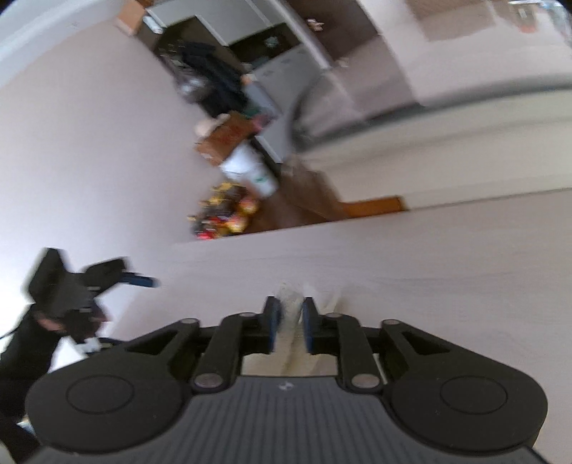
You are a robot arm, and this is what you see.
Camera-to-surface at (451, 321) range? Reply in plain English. 12 cm from the camera.
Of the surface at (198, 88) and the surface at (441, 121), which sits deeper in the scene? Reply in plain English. The surface at (198, 88) is further away.
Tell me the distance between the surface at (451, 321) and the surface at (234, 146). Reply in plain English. About 207 cm, straight-line.
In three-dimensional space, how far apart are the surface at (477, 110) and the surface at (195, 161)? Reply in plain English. Roughly 219 cm.
